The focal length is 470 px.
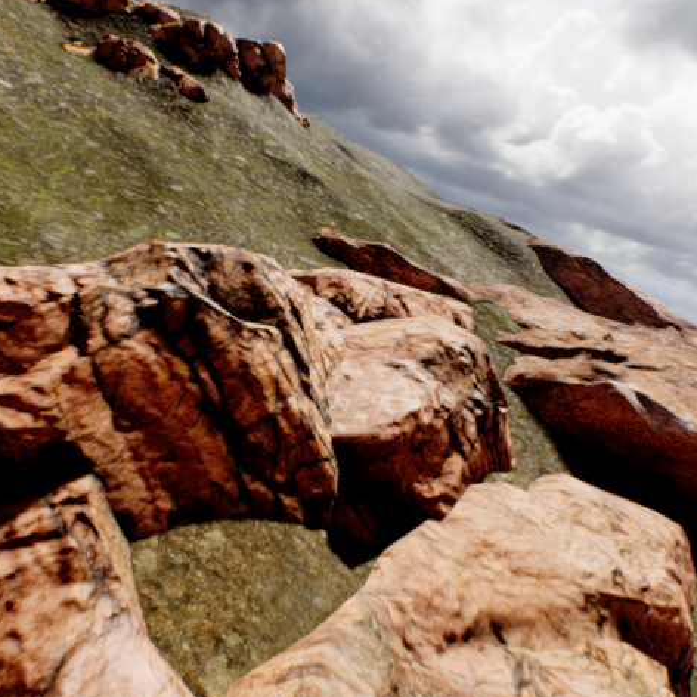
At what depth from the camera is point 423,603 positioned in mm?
19258

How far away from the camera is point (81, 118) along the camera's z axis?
123 ft

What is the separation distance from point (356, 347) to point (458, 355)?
629 cm

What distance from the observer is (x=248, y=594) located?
16852mm

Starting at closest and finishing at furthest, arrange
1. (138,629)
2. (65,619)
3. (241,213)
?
(65,619) → (138,629) → (241,213)

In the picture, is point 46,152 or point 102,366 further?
point 46,152

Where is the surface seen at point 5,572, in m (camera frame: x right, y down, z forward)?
(-9.52, 6.13, 13.53)

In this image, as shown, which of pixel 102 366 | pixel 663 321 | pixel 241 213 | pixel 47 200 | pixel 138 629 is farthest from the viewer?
pixel 663 321

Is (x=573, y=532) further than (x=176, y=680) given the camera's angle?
Yes

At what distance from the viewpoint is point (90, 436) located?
15805mm

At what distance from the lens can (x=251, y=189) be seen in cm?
4571

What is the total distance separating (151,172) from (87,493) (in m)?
29.6

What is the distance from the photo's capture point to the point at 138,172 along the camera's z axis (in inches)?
1408

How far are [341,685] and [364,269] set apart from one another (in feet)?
117

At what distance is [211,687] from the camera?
1445 cm

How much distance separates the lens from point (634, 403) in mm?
36784

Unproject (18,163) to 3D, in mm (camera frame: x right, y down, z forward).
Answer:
(-20537, -11630, 28504)

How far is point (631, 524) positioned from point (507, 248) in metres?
53.4

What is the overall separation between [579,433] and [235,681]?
3335 centimetres

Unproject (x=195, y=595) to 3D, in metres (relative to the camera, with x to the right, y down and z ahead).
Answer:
(-5.01, 8.01, 16.07)

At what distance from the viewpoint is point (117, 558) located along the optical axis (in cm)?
1497

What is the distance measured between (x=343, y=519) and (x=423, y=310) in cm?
2247

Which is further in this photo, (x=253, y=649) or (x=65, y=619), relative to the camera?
(x=253, y=649)
